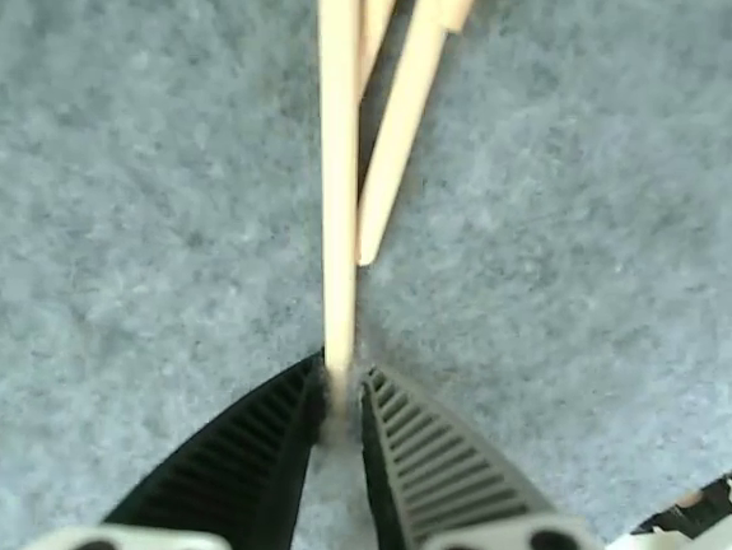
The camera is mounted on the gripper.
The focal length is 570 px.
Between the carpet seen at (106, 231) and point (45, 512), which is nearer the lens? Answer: the carpet seen at (106, 231)
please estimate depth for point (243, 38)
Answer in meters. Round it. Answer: approx. 0.08 m
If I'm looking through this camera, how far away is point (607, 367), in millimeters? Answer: approx. 146 mm
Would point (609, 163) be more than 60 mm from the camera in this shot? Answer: yep
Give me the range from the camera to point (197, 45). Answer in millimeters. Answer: approx. 83 mm
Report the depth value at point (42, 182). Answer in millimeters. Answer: approx. 89 mm
